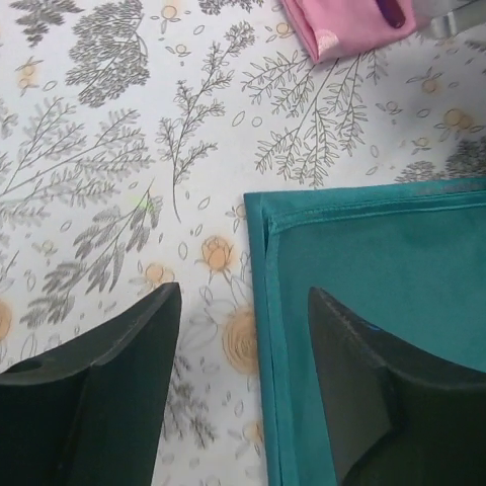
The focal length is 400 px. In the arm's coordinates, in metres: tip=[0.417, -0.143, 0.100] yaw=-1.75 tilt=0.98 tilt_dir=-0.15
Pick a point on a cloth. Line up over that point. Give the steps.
Cloth: pixel (333, 29)
Going straight down, the gripper lands at: (248, 292)
Offset right in the image ~ 0.048 m
Offset up in the image ~ 0.151 m
Image right, in the arm's axes = (cos(yaw), sin(yaw)) = (cos(-1.75), sin(-1.75)) = (-0.178, -0.984)
Image up, in the arm's axes = (-sin(yaw), cos(yaw)) = (0.984, -0.178)
Move = offset right * image right + offset up * image up = 0.048 * (-0.178, -0.984) + 0.151 * (0.984, -0.178) = (0.140, -0.074) m
New position = tip + move = (0.417, -0.143) + (0.140, -0.074) = (0.557, -0.217) m
Distance to move = sqrt(0.140**2 + (-0.074)**2) = 0.158 m
Already lined up (within 0.02 m)? 0.158 >= 0.02, so no
